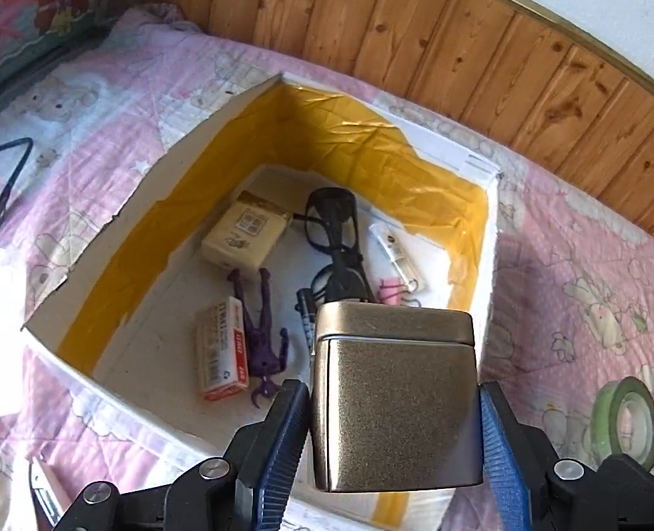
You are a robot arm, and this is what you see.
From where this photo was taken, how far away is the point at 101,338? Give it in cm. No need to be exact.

about 23 cm

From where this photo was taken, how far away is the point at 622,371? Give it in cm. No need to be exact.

about 35 cm

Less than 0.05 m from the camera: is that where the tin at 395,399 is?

no

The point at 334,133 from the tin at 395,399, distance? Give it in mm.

about 290 mm

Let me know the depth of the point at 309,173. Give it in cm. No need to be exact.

about 40 cm

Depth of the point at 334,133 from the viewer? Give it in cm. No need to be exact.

about 35 cm

